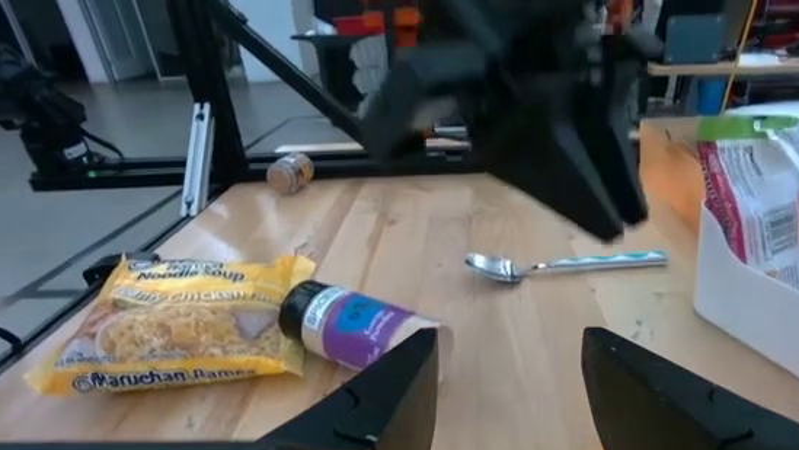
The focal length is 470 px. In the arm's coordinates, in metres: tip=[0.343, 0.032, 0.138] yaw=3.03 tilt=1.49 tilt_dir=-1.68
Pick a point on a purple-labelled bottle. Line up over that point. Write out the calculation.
Purple-labelled bottle: at (347, 322)
Spot straight below the gripper: below the picture
Error right in the picture ≈ -0.085 m
Error up in the picture ≈ 0.147 m
Picture right, in the arm's axes = (cos(yaw), sin(yaw)) = (cos(3.03), sin(3.03)) = (-0.994, 0.111)
Picture up, in the arm's axes = (-sin(yaw), cos(yaw)) = (-0.111, -0.994)
Move = error right * picture right + error up * picture up = -0.085 * (-0.994, 0.111) + 0.147 * (-0.111, -0.994) = (0.068, -0.156) m
Target = tip + move = (0.343, 0.032) + (0.068, -0.156) = (0.411, -0.124) m
Distance to move = sqrt(0.068^2 + (-0.156)^2) = 0.170 m
Lined up to begin with (within 0.02 m)? 0.170 >= 0.02, so no
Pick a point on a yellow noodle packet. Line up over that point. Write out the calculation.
Yellow noodle packet: at (168, 325)
Spot straight below the gripper: below the picture
Error right in the picture ≈ -0.198 m
Error up in the picture ≈ 0.153 m
Picture right, in the arm's axes = (cos(yaw), sin(yaw)) = (cos(3.03), sin(3.03)) = (-0.994, 0.111)
Picture up, in the arm's axes = (-sin(yaw), cos(yaw)) = (-0.111, -0.994)
Move = error right * picture right + error up * picture up = -0.198 * (-0.994, 0.111) + 0.153 * (-0.111, -0.994) = (0.180, -0.174) m
Target = tip + move = (0.343, 0.032) + (0.180, -0.174) = (0.523, -0.142) m
Distance to move = sqrt(0.180^2 + (-0.174)^2) = 0.250 m
Lined up to begin with (within 0.02 m)? 0.250 >= 0.02, so no
